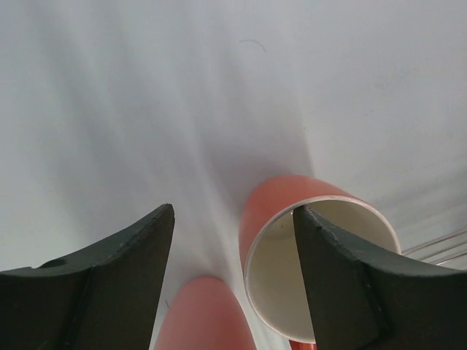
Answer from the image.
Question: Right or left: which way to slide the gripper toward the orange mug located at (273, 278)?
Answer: From what I can see, right.

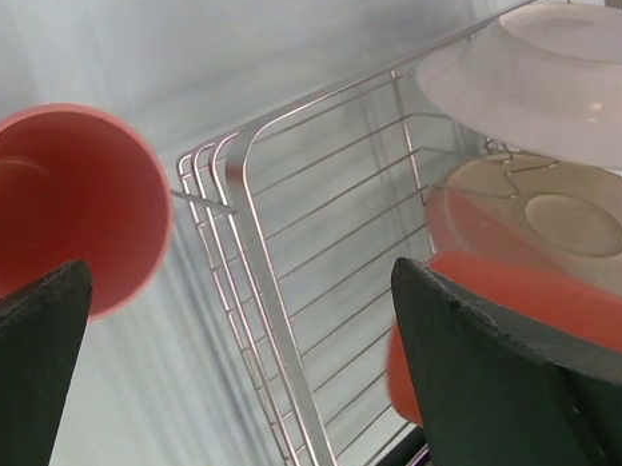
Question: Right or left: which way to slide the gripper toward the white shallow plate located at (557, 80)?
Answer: From what I can see, right.

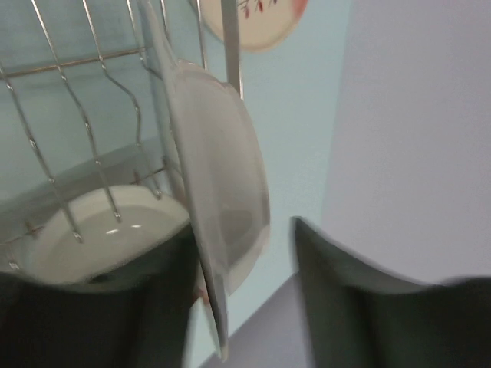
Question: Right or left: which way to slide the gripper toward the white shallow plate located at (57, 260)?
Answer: From what I can see, left.

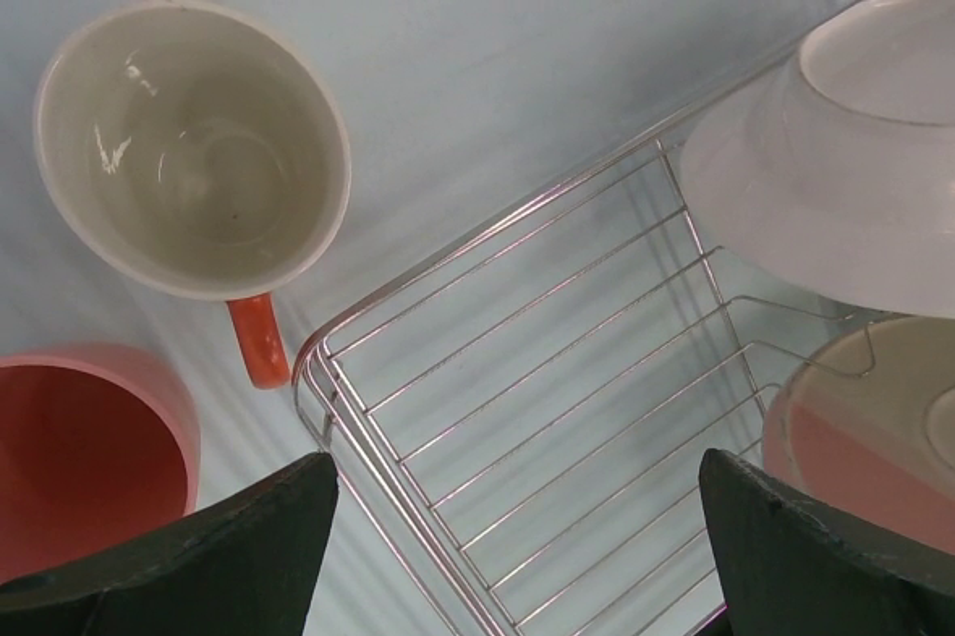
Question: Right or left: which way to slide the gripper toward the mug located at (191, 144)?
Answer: From what I can see, left.

